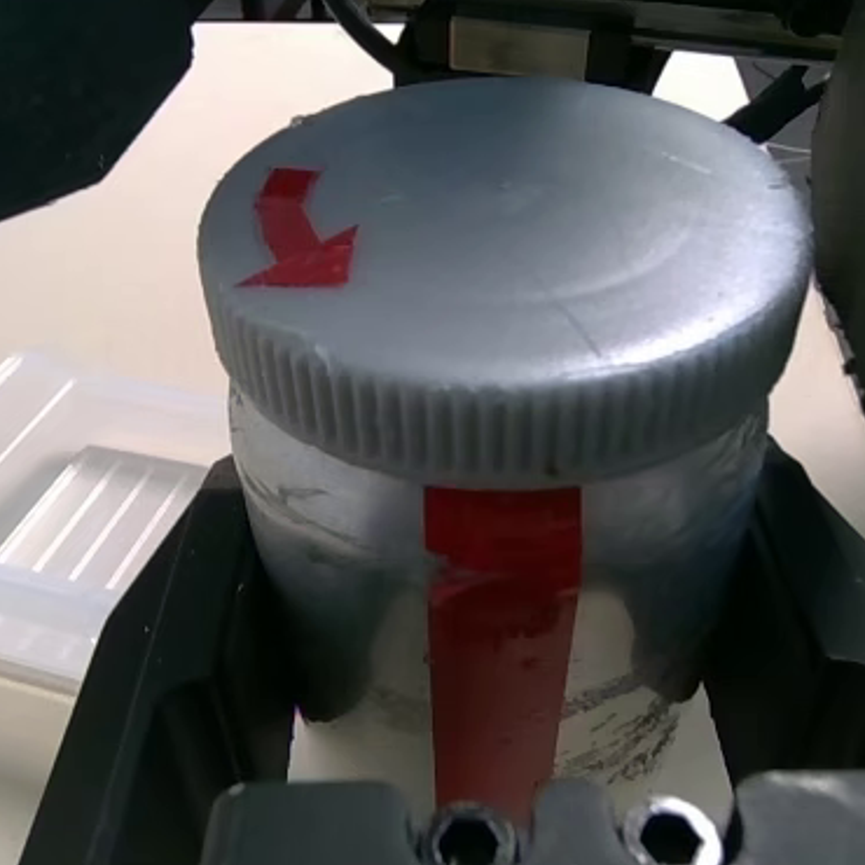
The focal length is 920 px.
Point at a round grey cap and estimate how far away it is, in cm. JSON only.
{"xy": [503, 284], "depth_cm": 7.3}
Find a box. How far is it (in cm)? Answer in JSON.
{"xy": [22, 517], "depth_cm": 29.6}
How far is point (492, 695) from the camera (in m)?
0.086
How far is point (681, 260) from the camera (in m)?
0.075
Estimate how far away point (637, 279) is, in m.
0.073
